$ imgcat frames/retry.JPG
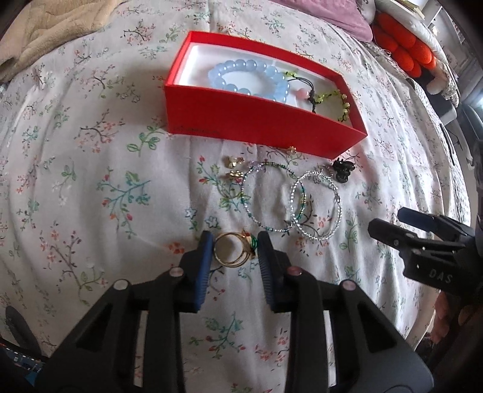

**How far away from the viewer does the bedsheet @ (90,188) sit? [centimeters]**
approximately 12.1 cm

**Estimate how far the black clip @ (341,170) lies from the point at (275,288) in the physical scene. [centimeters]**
approximately 15.4 cm

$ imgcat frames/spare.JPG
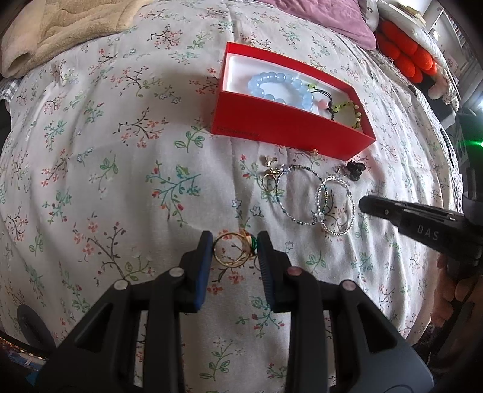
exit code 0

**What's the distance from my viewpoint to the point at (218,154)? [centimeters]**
approximately 17.1 cm

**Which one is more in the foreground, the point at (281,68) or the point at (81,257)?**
the point at (81,257)

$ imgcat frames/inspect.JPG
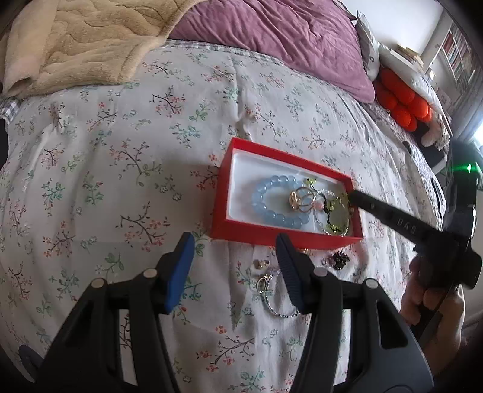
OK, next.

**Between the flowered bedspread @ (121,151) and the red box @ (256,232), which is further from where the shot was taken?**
the flowered bedspread

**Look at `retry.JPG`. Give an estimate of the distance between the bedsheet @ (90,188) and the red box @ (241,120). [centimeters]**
approximately 13.7 cm

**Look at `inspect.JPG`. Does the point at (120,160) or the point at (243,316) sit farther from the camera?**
the point at (120,160)

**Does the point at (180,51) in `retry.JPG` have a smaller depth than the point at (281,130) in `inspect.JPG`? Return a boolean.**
true

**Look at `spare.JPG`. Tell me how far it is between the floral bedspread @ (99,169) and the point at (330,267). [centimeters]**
approximately 24.6 cm

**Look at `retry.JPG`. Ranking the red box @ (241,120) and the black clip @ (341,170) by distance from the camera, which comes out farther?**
the black clip

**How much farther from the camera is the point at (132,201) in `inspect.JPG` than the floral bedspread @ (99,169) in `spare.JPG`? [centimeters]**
3.8 cm

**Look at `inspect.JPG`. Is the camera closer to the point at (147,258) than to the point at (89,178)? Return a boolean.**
true

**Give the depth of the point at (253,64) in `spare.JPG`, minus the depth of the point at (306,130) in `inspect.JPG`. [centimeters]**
-15.0 cm

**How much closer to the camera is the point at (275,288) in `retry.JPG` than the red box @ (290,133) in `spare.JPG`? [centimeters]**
10.0 cm

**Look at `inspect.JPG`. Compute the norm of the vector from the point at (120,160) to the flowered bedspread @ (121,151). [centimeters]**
approximately 1.4 cm

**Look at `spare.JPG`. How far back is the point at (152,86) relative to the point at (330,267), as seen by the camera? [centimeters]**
approximately 2.4 cm

